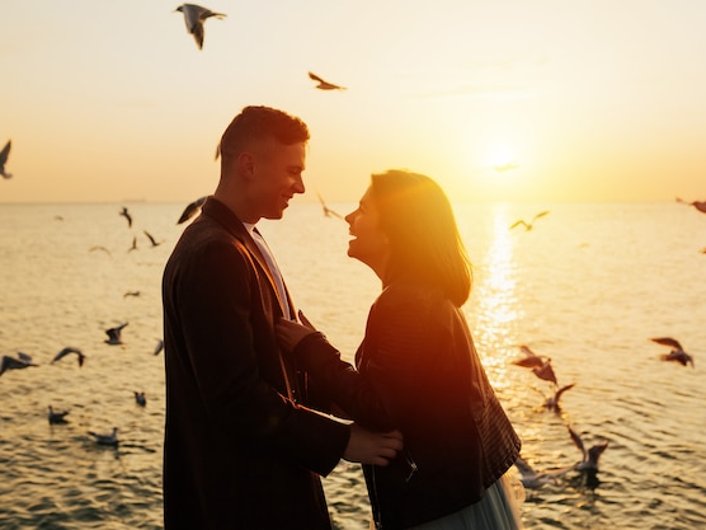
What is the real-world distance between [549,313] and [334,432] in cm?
4231

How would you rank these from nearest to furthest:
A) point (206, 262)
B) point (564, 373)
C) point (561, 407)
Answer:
1. point (206, 262)
2. point (561, 407)
3. point (564, 373)

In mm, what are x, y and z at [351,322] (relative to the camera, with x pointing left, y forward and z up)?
(110, 37474, -3363)

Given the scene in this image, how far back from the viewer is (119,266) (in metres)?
73.4

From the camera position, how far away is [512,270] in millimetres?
78170

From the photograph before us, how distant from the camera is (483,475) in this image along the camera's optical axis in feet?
11.4

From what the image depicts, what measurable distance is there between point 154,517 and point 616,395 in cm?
1645

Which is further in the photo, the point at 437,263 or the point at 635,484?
the point at 635,484

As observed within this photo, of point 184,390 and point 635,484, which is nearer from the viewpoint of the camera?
point 184,390

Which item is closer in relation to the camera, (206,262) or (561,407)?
(206,262)

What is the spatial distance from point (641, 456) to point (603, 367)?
34.6 ft

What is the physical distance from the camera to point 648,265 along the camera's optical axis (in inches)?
3051

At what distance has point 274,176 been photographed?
11.9ft

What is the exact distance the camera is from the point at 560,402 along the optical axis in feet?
72.5

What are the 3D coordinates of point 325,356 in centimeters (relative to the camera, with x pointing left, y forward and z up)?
(14, 335, -48)

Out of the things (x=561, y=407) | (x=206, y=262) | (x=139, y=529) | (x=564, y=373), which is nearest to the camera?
(x=206, y=262)

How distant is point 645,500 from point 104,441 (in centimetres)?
1435

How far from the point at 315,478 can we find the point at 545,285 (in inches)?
2369

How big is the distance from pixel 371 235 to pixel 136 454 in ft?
52.7

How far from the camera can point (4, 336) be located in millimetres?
33162

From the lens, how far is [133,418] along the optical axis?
20.5m

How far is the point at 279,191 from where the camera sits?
3.67 meters

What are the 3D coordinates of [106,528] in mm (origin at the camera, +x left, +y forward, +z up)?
(5296, 13732, -5638)
